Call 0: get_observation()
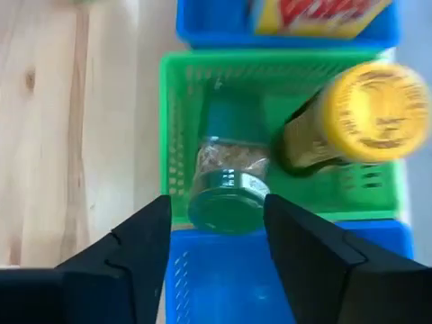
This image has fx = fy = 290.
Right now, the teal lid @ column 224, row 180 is 4.0 cm from the gripper tips.
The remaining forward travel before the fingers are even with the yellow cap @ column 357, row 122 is 3.7 cm.
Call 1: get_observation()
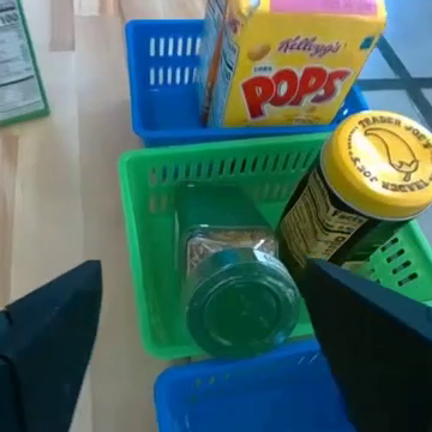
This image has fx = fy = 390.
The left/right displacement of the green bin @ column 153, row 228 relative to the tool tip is 2.6 cm to the left.
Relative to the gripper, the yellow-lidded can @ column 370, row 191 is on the right.
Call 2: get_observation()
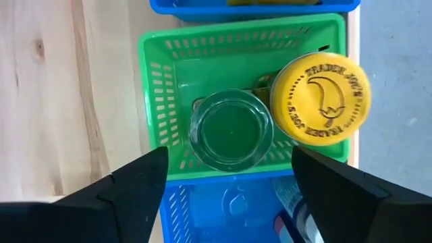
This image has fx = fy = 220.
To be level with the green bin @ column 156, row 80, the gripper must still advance 8.1 cm.
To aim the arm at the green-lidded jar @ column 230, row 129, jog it 0.3 cm to the left and 1.1 cm up.
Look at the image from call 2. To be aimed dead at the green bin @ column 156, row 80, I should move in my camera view up.
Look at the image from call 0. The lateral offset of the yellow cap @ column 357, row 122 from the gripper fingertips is 6.3 cm to the right.
